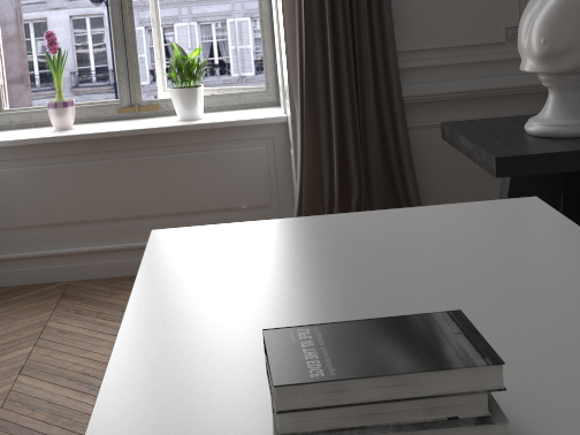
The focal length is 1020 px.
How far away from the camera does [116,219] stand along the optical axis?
472cm

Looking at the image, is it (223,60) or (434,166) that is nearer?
(434,166)

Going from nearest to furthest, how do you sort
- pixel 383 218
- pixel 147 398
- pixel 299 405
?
pixel 299 405 < pixel 147 398 < pixel 383 218

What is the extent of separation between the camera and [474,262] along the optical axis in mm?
1920

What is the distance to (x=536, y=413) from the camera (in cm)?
128

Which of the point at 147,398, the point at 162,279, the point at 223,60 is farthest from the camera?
the point at 223,60

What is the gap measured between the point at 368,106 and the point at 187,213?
1076 millimetres

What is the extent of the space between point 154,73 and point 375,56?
3.85m

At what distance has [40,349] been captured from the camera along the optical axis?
12.7 feet

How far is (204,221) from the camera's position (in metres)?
4.74

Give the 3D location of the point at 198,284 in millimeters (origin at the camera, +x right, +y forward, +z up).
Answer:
(-171, 1914, -124)

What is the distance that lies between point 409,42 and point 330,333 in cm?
312

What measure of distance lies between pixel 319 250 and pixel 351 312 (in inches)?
15.7

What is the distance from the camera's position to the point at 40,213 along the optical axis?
469 centimetres

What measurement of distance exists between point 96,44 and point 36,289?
341 cm

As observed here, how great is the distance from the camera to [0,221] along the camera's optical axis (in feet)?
15.4

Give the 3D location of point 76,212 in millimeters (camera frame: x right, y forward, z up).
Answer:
(-990, 4698, 24)

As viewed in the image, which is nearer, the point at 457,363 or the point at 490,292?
the point at 457,363

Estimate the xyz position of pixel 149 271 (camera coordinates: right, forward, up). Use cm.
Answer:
(-28, 203, -11)

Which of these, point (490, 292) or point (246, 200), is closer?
point (490, 292)

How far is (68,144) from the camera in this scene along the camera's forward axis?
462cm

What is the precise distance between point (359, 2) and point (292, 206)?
110cm

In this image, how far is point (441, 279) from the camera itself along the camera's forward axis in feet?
6.03
